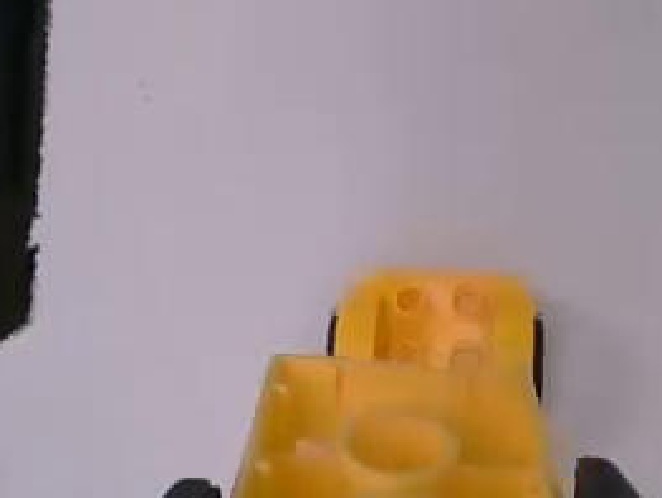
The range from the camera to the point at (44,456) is 32 cm.
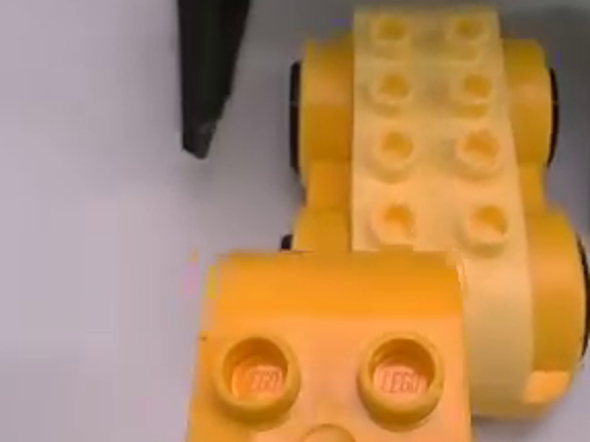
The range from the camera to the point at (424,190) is 15 cm.
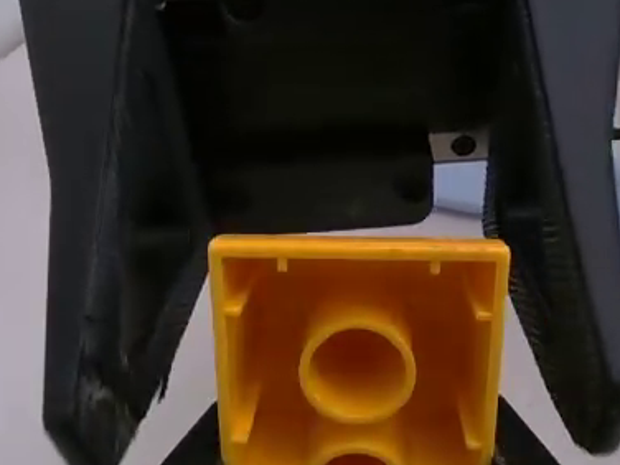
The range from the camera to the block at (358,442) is 7 cm.
